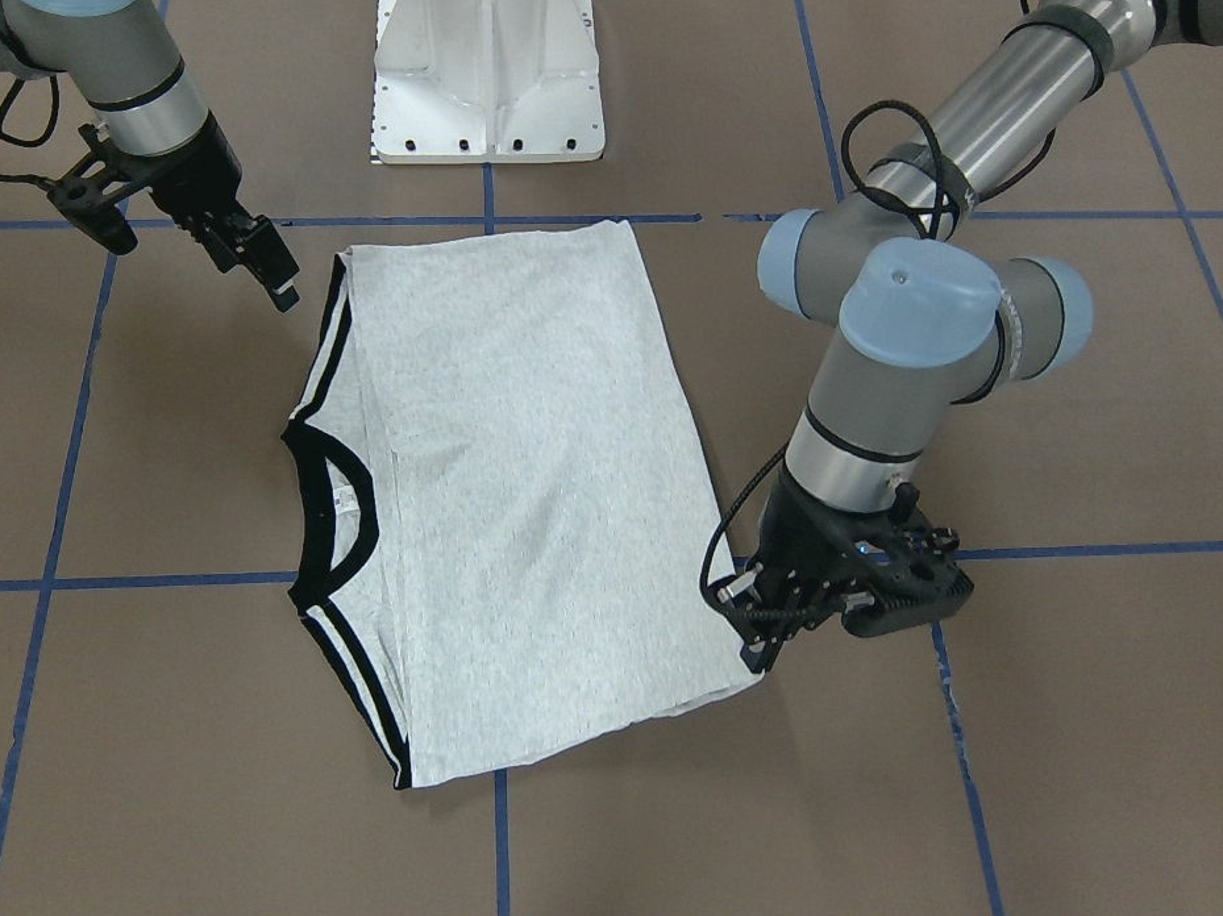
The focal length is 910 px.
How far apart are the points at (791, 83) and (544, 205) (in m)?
0.365
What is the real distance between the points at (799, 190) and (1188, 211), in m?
0.456
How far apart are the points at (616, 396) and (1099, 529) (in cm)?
48.4
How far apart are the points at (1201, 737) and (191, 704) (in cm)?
88.0
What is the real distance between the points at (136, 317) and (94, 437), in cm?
13.5
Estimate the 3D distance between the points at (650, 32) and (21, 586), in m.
0.930
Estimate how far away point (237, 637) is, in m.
0.798
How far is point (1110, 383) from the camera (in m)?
0.953
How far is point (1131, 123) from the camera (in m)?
1.111
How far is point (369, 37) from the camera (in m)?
1.088
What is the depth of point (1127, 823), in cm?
76.6
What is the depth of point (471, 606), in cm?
80.9
